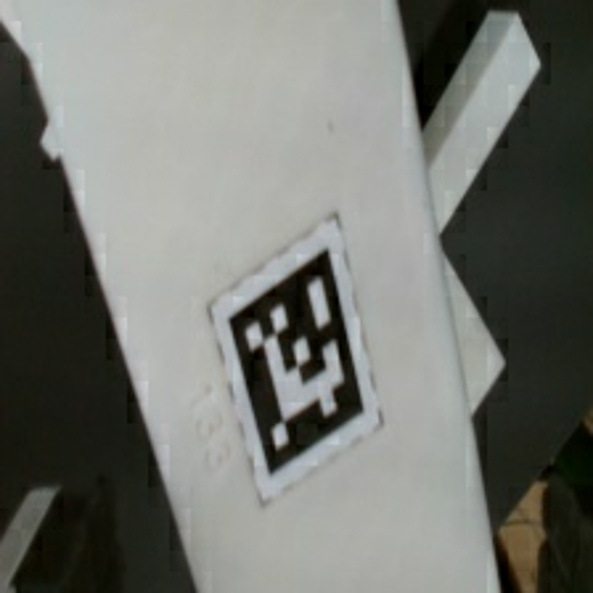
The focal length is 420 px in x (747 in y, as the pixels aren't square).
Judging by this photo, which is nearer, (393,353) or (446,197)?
(393,353)

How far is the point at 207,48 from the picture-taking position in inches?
2.74

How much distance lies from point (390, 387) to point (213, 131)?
0.042 m

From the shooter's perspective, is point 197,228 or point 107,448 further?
point 107,448

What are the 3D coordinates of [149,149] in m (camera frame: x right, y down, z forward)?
(-0.026, -0.014, 0.072)

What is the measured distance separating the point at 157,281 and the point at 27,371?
240 millimetres

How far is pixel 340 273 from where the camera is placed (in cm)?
7.7

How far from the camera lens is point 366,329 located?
79 mm

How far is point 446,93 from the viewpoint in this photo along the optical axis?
24.1 centimetres

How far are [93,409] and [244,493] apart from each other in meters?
0.227

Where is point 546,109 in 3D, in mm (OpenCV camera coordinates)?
(146, -61, 249)

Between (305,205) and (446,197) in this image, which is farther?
(446,197)

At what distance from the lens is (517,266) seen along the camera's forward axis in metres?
0.269

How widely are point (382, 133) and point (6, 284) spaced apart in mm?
261

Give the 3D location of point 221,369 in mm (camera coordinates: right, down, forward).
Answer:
(-15, 8, 78)

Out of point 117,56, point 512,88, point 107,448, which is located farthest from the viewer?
point 107,448

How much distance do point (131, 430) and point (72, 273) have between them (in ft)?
0.220

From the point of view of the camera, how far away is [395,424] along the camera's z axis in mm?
82

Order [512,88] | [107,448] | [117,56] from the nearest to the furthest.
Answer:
[117,56] → [512,88] → [107,448]

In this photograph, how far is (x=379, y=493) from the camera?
8.4 cm

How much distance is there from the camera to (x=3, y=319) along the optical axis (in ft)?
0.837

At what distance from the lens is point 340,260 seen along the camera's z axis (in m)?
0.076

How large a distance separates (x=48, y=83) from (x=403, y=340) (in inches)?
2.63
